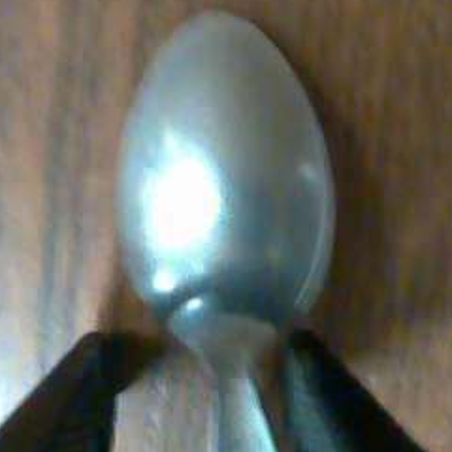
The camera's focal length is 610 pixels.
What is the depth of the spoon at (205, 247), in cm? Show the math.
True size ≈ 3.0 cm
Endpoints: (121, 247), (330, 247)
Apparent size = 330 − 121 = 209 px
Distance = focal length × true size / apparent size = 610 × 3.0 / 209 = 8.8 cm
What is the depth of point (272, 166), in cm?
8.2
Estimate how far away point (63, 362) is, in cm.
8.1
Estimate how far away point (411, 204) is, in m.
0.092
